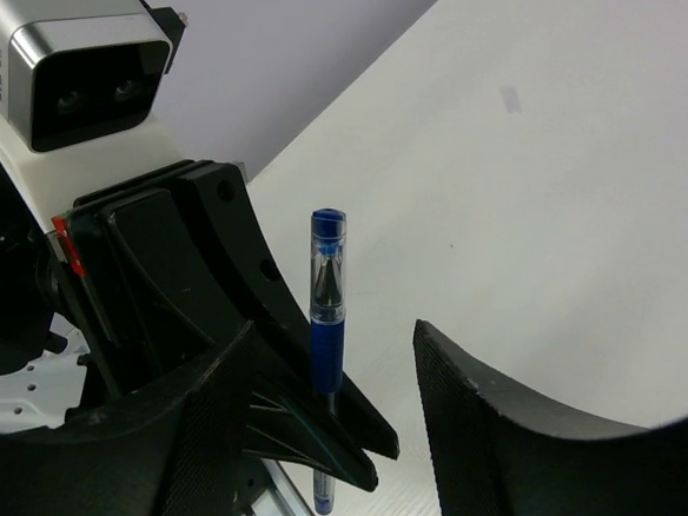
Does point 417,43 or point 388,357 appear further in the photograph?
point 417,43

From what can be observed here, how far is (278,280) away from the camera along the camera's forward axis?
170 millimetres

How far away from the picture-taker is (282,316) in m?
0.163

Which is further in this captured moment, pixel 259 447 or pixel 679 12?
pixel 679 12

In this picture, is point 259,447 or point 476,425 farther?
point 259,447

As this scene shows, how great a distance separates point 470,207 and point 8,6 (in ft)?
1.414

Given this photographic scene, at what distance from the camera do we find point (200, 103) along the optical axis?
0.623 metres

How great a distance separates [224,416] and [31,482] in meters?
0.064

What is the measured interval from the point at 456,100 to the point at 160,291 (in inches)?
20.57

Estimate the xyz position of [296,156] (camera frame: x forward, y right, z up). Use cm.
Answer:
(64.9, -6.7, 14.3)

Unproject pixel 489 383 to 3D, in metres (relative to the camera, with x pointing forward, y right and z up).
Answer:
(0.093, 0.030, -0.026)

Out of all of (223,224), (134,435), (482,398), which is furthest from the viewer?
(223,224)

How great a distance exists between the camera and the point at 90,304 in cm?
15.2

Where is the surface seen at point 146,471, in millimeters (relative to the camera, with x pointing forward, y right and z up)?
(66, -29, -31)

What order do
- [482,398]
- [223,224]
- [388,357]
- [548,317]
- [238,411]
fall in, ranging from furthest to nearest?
[388,357] → [548,317] → [223,224] → [238,411] → [482,398]

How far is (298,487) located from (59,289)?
296 millimetres

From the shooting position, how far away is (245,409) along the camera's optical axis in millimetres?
131

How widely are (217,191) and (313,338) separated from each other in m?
0.067

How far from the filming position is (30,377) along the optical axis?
0.346m

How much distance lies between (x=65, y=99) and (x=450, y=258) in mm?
386

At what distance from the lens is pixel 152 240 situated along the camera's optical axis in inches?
5.56

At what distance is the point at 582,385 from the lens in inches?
14.01

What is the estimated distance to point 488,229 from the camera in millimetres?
463
